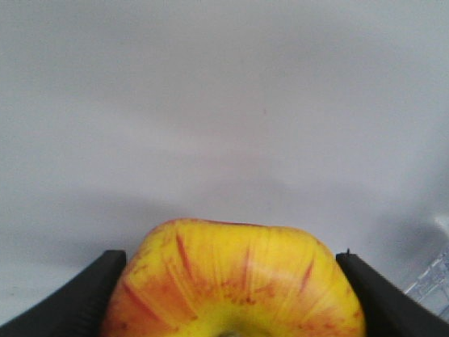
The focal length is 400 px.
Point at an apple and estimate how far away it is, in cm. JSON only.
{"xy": [220, 305], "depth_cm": 9.0}
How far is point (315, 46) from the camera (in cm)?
13.0
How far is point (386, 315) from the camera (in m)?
0.082
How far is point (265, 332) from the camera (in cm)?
8.9
